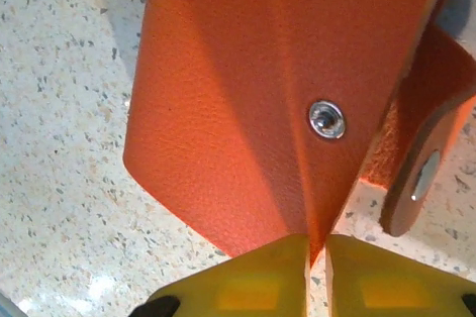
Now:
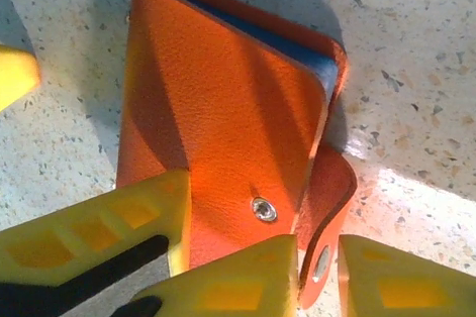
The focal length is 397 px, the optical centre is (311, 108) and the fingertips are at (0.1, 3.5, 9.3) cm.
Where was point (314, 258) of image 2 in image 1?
[416, 169]
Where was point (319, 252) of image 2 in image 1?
[424, 160]
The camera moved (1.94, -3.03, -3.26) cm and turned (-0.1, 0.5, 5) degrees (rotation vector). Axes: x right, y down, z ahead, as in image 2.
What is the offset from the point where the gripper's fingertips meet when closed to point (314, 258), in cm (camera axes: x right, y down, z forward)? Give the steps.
Match in image 1: (416, 169)
Lens distortion: small
With the camera's turn undone = (416, 169) rotated by (0.1, -0.5, -5) degrees = (417, 159)
Disparity in x = 417 - 314 = 103 px
Pixels from centre = 417 - 311 = 106 px
Depth = (focal length * move right - pixels from centre * move ahead) / disparity = (397 * 1.94 - 106 * (-3.26)) / 103 = (770.18 - (-345.56)) / 103 = 1115.74 / 103 = 10.8 cm
Right of the camera = (x - centre x) * depth / focal length = (314 - 311) * 10.8 / 397 = 0.1 cm
Down from the camera = (y - centre y) * depth / focal length = (258 - 108) * 10.8 / 397 = 4.1 cm
From the fingertips = (right, down, depth) - fingertips = (0.1, 4.1, 10.8) - (0.1, 3.5, 9.3) = (0.0, 0.6, 1.5) cm
If I closed now, would that point be between the fingertips? maybe
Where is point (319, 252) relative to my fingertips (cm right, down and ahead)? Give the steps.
Match in image 1: (424, 160)
Lens distortion: small
With the camera's turn undone = (424, 160) rotated by (0.1, -0.5, -5) degrees = (424, 149)
Disparity in x = 424 - 319 = 105 px
Pixels from centre = 424 - 311 = 113 px
Depth = (focal length * move right - pixels from centre * move ahead) / disparity = (397 * 1.94 - 113 * (-3.26)) / 105 = (770.18 - (-368.38)) / 105 = 1138.56 / 105 = 10.8 cm
Right of the camera = (x - centre x) * depth / focal length = (319 - 311) * 10.8 / 397 = 0.2 cm
Down from the camera = (y - centre y) * depth / focal length = (252 - 108) * 10.8 / 397 = 3.9 cm
From the fingertips = (right, down, depth) - fingertips = (0.2, 3.9, 10.8) - (0.1, 3.5, 9.3) = (0.1, 0.4, 1.5) cm
If I closed now, would that point be between the fingertips? maybe
